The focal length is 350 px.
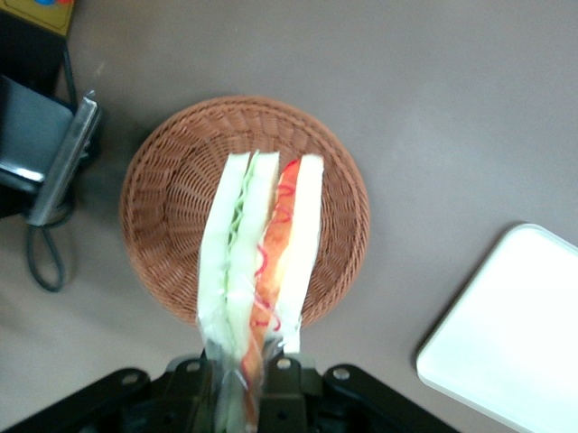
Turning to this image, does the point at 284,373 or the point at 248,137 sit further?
the point at 248,137

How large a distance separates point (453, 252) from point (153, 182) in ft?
1.308

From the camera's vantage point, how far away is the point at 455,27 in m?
0.405

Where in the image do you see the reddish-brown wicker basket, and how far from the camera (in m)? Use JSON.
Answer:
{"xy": [172, 203], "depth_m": 0.448}

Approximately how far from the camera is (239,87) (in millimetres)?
425

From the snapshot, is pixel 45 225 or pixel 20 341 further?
pixel 20 341

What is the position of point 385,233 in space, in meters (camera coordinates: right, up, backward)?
(0.125, -0.016, -0.467)

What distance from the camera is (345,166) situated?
39.0 cm

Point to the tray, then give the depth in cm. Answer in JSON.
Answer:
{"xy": [506, 334], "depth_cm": 49.7}

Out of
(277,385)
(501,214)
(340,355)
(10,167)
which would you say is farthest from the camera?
(340,355)

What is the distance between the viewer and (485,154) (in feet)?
1.442

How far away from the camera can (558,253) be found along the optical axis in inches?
18.38

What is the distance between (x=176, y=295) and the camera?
446mm

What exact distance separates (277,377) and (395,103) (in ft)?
1.293

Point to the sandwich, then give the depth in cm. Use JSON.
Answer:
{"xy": [263, 243], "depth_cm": 13.7}

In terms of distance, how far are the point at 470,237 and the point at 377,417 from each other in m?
0.436

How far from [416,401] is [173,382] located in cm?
53.1

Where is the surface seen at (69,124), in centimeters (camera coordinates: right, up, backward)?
(-23.6, 10.2, -37.0)

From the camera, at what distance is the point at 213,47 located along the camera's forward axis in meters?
0.414

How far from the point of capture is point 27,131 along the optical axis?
0.368 metres
